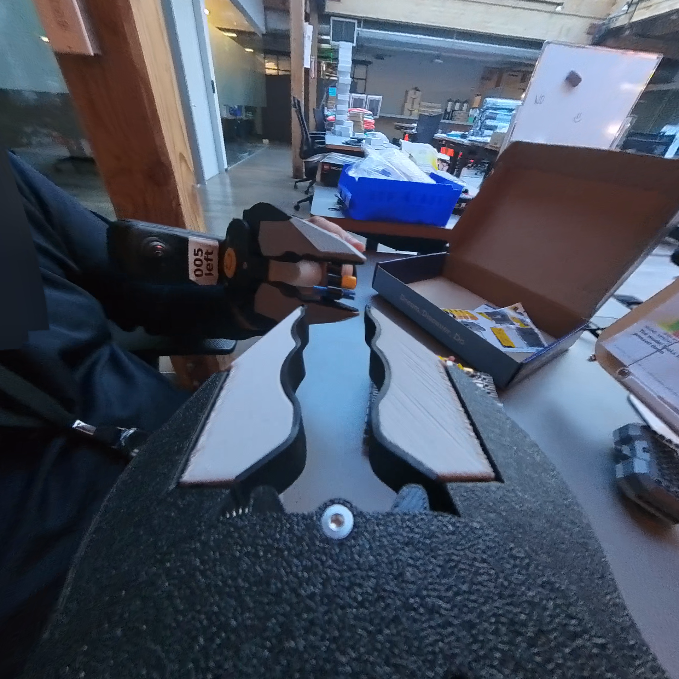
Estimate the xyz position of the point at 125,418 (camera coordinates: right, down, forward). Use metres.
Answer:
(-0.198, 0.073, 0.263)

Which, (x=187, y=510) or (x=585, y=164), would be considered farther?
(x=585, y=164)

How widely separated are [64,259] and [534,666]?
410 millimetres

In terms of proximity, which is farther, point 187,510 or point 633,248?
point 633,248

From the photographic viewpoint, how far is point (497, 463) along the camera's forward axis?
66 millimetres

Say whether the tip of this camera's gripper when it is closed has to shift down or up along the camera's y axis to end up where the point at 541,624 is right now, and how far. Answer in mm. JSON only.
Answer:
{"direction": "down", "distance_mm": 54}

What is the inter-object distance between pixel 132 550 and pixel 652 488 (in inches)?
17.12

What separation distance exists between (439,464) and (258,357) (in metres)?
0.07

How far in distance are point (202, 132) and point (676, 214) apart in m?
5.35

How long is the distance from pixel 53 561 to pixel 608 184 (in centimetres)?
84.1

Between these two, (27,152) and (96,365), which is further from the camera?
(27,152)

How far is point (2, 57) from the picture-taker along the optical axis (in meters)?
2.32

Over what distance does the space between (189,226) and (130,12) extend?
1.365 ft

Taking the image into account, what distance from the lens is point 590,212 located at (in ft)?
1.69

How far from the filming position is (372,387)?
0.40 meters

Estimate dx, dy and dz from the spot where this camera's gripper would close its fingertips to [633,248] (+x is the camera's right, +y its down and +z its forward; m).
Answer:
(0.479, -0.134, 0.311)

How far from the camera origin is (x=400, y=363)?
98 millimetres

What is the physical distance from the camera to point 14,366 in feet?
0.69

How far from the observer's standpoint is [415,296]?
50.7 cm

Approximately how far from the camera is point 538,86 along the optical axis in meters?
2.17

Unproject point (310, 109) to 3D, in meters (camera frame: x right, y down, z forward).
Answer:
(-0.492, -3.925, 4.860)

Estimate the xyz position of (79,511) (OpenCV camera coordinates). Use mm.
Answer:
(-188, 124, 206)

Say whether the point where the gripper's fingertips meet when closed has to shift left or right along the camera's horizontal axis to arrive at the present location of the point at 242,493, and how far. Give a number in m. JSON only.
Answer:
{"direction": "left", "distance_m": 0.021}

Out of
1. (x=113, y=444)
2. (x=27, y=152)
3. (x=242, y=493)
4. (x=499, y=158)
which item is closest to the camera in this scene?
(x=242, y=493)

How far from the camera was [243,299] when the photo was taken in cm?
24.1

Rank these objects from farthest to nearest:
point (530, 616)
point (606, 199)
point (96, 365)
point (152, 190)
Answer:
1. point (152, 190)
2. point (606, 199)
3. point (96, 365)
4. point (530, 616)

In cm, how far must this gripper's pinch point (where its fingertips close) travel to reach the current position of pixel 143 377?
27.2
